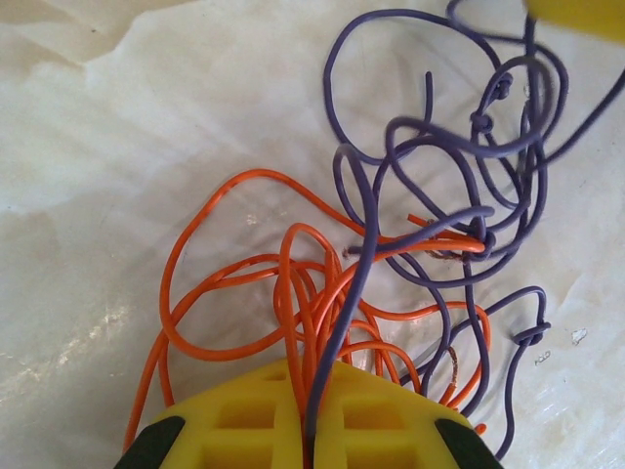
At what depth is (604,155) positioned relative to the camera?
0.131 metres

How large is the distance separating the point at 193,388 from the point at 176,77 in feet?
0.242

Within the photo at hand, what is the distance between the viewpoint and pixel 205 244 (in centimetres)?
9.2

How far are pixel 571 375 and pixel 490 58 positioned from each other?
10.4cm

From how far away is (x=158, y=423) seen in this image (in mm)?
63

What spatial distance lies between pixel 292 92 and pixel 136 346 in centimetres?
7.3

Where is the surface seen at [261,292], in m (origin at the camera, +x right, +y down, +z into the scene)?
(-0.011, 0.013, 0.095)

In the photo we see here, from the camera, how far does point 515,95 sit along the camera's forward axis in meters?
0.121

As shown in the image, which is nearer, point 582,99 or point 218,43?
point 218,43

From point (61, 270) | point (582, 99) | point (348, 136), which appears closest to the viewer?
point (61, 270)

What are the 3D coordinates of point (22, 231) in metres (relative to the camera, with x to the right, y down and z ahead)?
(-0.060, -0.001, 0.081)

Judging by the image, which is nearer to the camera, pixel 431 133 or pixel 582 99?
pixel 431 133

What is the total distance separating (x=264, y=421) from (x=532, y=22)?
0.141 m

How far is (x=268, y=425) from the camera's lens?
2.87 inches

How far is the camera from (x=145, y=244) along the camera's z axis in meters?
0.088

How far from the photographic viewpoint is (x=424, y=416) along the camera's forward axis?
0.065m

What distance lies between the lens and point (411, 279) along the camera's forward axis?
105mm

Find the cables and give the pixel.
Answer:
(370,234)
